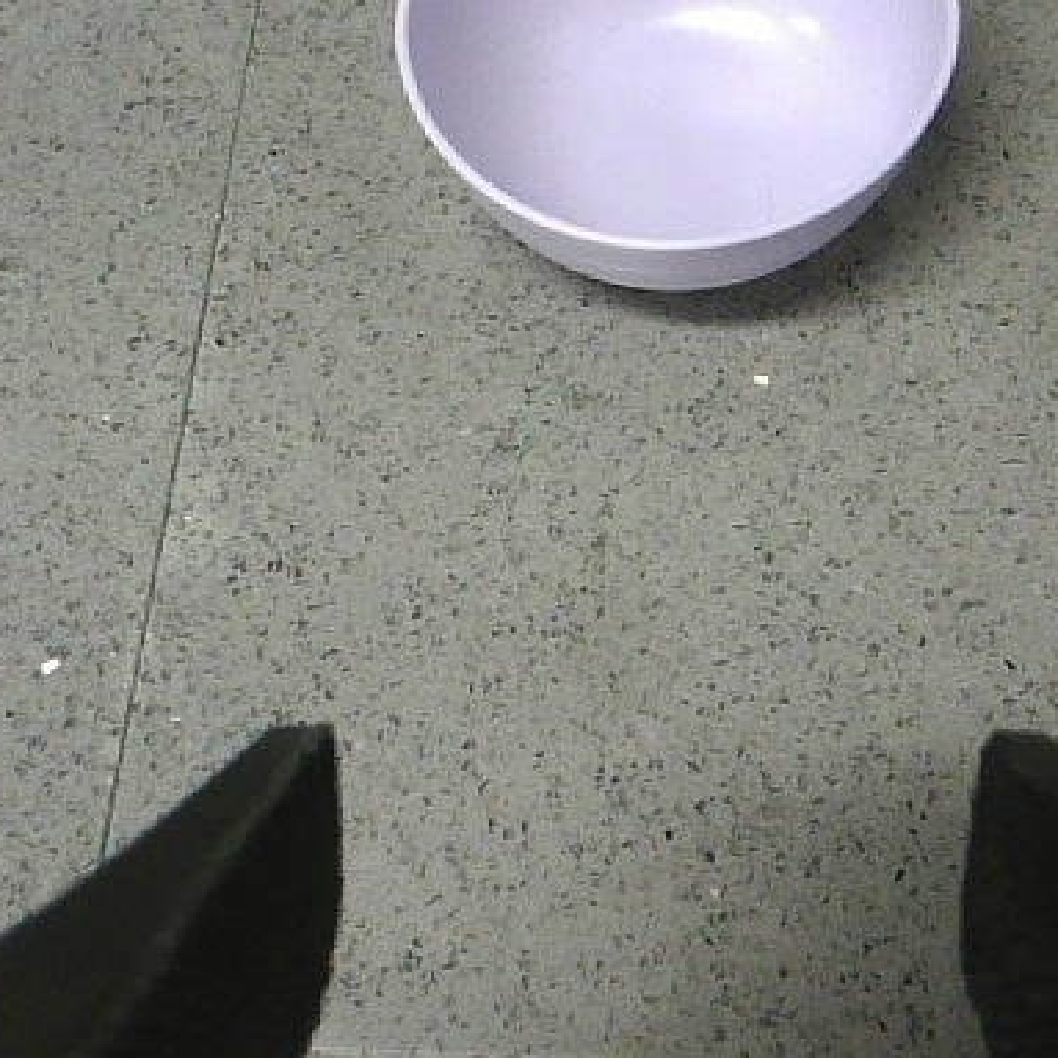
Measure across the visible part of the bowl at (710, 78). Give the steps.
Physical size ≈ 12.6 cm
Edges: (404, 78), (948, 78)
Apparent size = 948 - 404 = 544 px
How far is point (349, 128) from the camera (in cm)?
38.6
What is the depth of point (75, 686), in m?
0.33
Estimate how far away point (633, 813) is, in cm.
30.9
